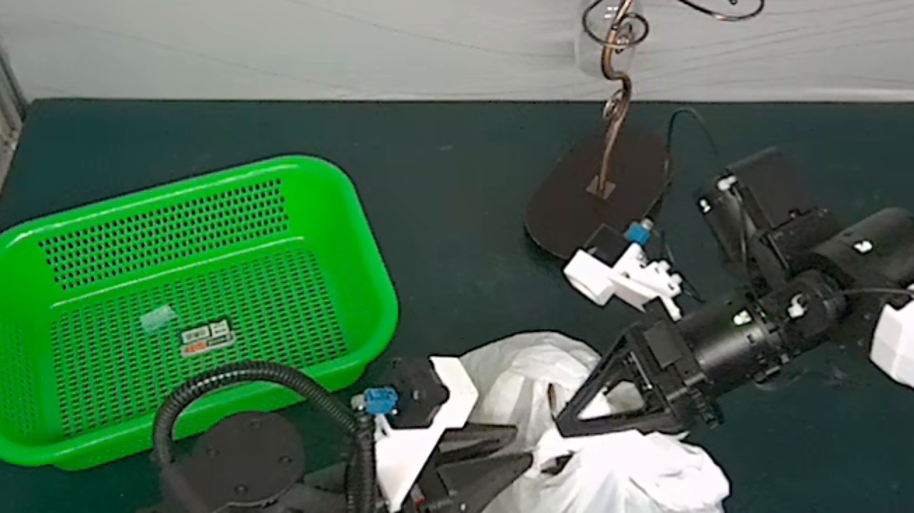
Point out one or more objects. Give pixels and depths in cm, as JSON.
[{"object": "bronze scroll hanger stand", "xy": [603, 191], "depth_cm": 113.1}]
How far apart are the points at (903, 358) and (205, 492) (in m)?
0.38
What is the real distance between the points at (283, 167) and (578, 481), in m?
0.51
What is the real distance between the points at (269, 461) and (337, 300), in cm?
52.3
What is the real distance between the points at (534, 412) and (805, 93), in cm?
72.7
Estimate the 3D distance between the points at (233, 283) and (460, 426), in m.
0.55
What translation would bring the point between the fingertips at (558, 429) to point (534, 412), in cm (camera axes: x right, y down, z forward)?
-1.4, -0.5, 3.0
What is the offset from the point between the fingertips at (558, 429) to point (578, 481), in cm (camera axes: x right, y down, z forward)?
1.1, 3.0, -1.8
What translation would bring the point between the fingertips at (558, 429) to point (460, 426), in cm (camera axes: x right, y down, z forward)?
-6.6, -2.5, -10.6
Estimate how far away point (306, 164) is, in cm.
106.2
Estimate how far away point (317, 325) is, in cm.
103.9
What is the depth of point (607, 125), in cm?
107.4
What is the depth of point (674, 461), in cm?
65.8
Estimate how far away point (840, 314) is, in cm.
57.8
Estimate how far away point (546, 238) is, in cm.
109.5
